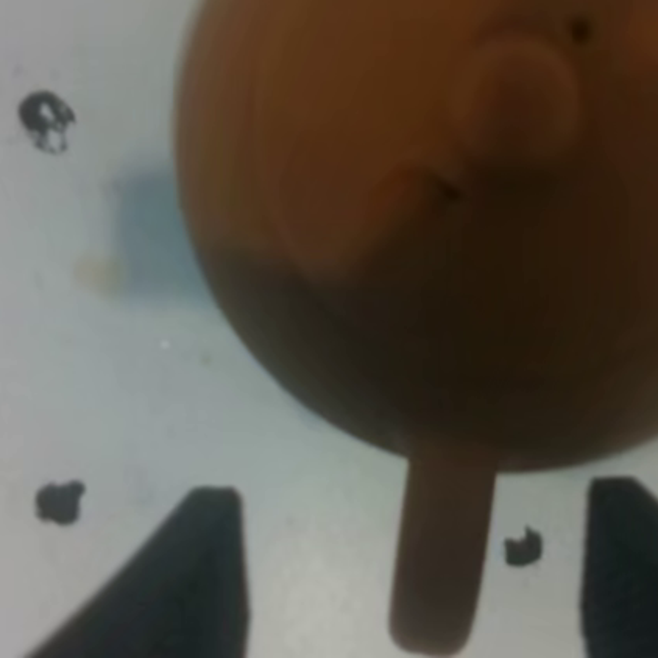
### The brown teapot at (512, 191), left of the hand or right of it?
right

